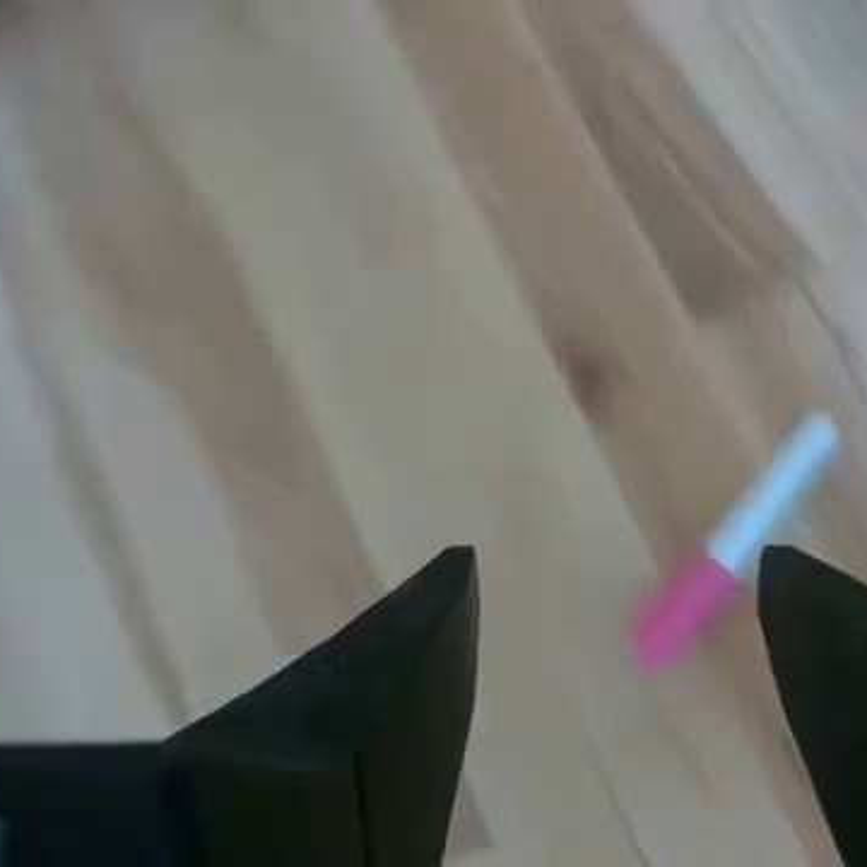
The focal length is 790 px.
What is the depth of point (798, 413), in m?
0.230
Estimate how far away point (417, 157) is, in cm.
27.1
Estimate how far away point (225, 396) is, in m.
0.287
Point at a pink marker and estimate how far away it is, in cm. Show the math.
Location: (699, 593)
Endpoints: (643, 661), (835, 429)
Size in pixels = √((835 - 643)² + (661 - 429)²) = 301 px
Actual size ≈ 8.9 cm
Depth = focal length · actual size / size in pixels = 790 · 8.9 / 301 = 23.4 cm
